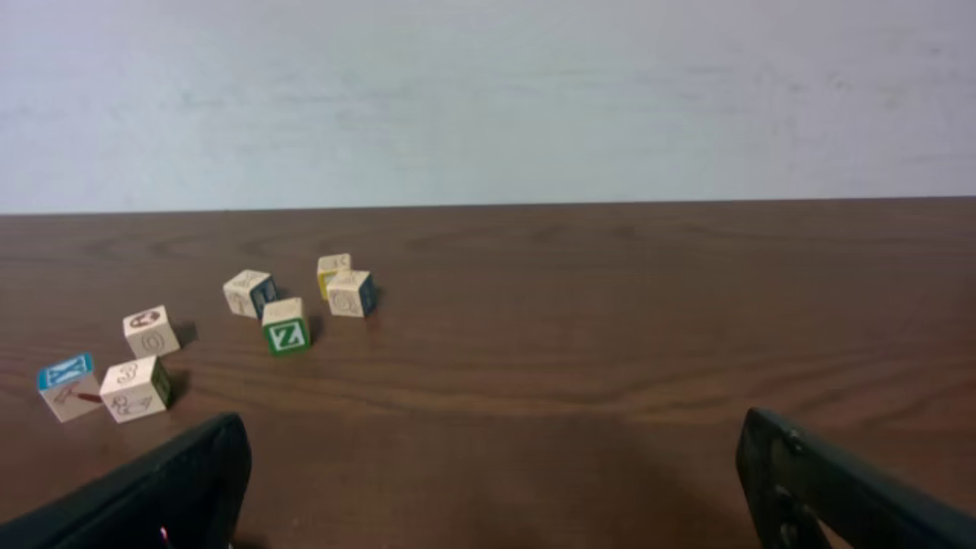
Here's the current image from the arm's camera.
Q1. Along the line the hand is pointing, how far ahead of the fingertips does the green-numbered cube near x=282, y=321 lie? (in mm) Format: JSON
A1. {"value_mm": 251}

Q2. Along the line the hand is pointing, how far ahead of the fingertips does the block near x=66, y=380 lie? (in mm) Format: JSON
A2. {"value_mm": 196}

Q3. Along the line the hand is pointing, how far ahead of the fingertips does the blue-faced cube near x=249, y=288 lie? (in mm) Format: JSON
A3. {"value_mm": 300}

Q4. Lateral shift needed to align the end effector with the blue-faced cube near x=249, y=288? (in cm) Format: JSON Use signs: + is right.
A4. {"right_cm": -20.0}

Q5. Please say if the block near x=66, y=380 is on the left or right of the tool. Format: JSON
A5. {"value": "left"}

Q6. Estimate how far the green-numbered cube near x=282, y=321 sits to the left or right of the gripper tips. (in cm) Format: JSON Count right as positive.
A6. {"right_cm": -15.3}

